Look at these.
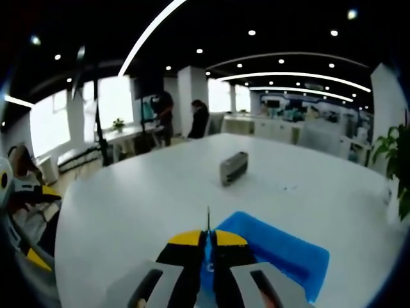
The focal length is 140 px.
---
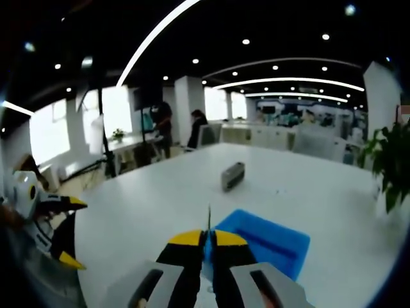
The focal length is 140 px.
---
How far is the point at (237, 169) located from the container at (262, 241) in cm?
27
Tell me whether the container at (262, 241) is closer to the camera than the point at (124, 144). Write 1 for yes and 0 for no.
1
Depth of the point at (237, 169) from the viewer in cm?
46
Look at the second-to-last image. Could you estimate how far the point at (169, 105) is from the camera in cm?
232
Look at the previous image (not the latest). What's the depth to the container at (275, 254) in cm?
16
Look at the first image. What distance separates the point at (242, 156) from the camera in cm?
40
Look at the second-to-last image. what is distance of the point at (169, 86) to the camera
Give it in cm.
412
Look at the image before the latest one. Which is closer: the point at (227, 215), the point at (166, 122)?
point at (227, 215)
